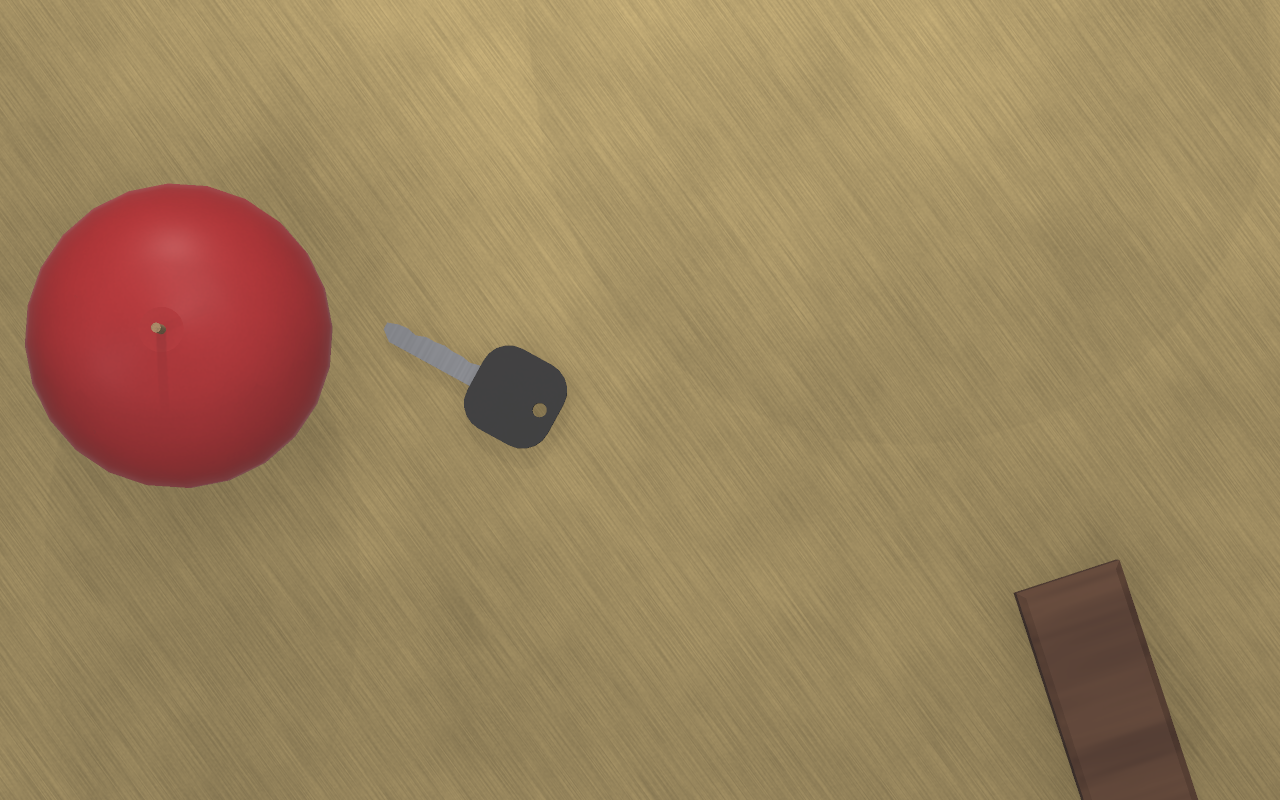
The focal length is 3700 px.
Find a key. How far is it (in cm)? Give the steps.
Location: (496, 387)
Opposite edges: (385, 326), (555, 419)
Size in the image = √((555 - 385)² + (419 - 326)²) = 194 px
Actual size ≈ 5.4 cm
Distance from the camera = focal length · actual size / size in the image = 3700 · 5.4 / 194 = 103.0 cm
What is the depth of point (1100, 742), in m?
1.017
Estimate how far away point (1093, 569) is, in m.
1.021
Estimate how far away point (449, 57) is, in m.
1.035
